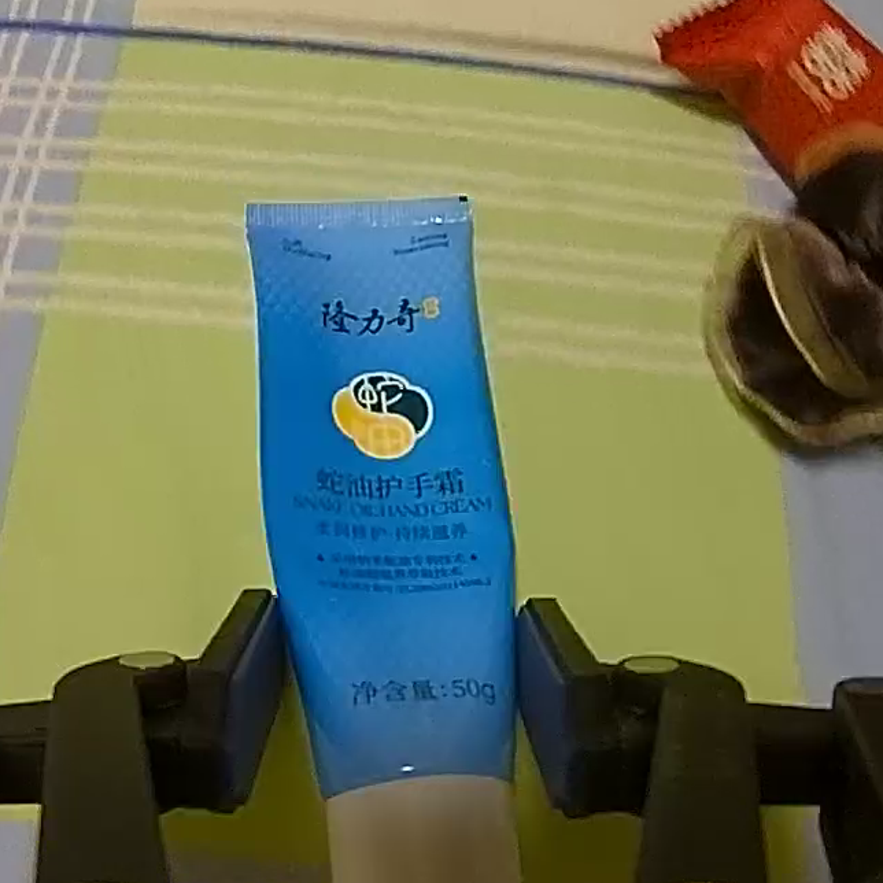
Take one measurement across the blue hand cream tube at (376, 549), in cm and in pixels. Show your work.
Physical size ≈ 3.5 cm
Opposite edges: (271, 557), (511, 540)
Size in the image = √((511 − 271)² + (557 − 540)²) = 241 px
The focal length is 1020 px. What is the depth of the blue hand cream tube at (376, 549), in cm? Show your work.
Depth = focal length × physical size ÷ size in the image = 1020 × 3.5 ÷ 241 = 14.8 cm
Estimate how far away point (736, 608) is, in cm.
18.0
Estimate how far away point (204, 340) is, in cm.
19.4
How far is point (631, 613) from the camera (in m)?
0.18
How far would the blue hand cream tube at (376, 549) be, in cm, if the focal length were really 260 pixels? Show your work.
Depth = focal length × physical size ÷ size in the image = 260 × 3.5 ÷ 241 = 3.8 cm
